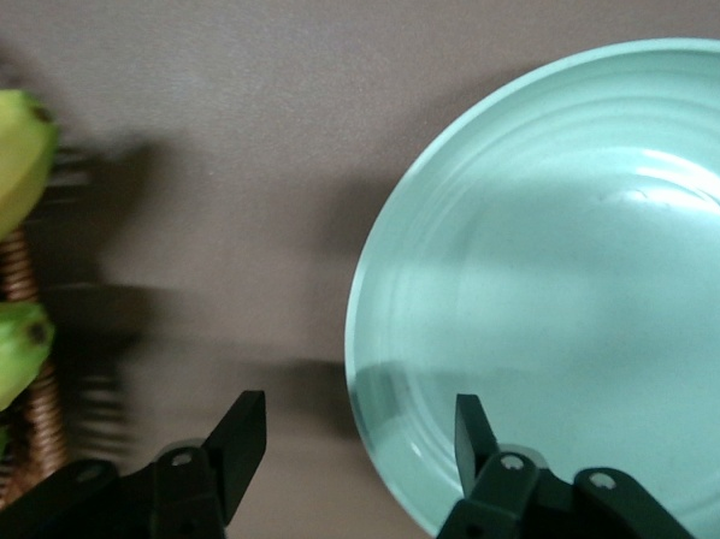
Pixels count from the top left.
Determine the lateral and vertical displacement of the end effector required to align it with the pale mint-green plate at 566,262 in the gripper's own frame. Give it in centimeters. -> The in-plane displacement from the gripper axis to the pale mint-green plate at 566,262 amounts to 7.6 cm to the right and 5.8 cm up.
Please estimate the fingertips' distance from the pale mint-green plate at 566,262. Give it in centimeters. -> The pale mint-green plate at 566,262 lies roughly 9.7 cm from the fingertips.
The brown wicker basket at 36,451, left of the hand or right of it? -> Relative to the gripper, the brown wicker basket at 36,451 is on the left.
